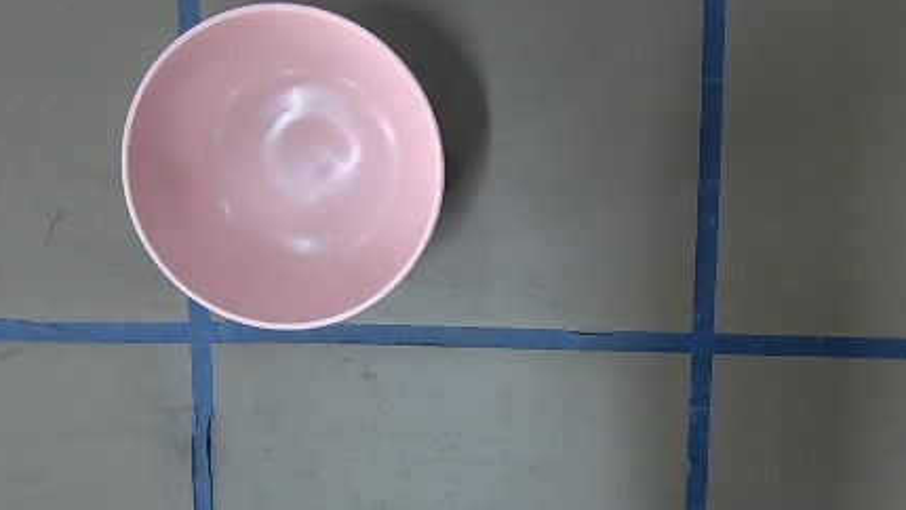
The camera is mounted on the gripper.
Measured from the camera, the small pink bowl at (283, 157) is 44.9 centimeters away.
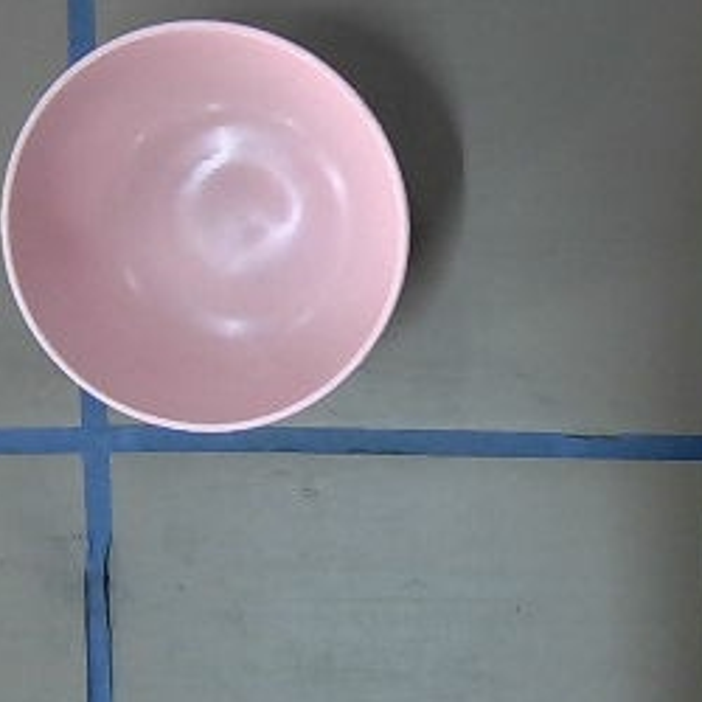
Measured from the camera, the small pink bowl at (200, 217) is 47.2 centimeters away.
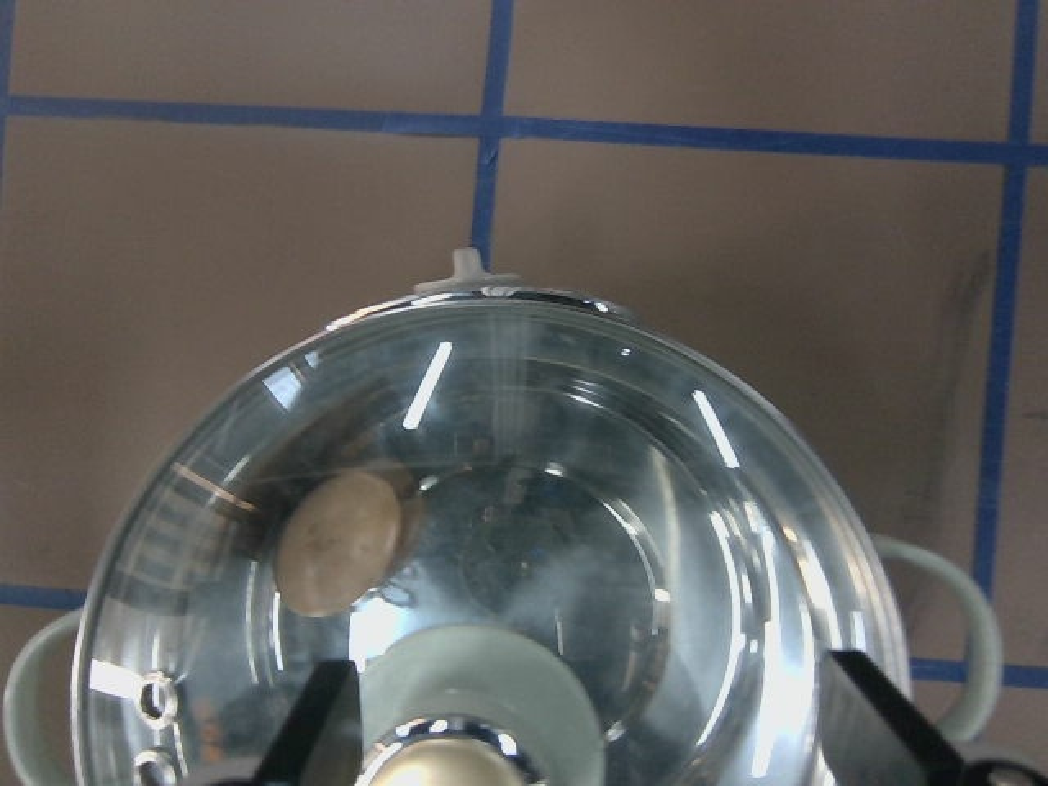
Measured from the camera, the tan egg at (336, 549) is 27.5 centimeters away.
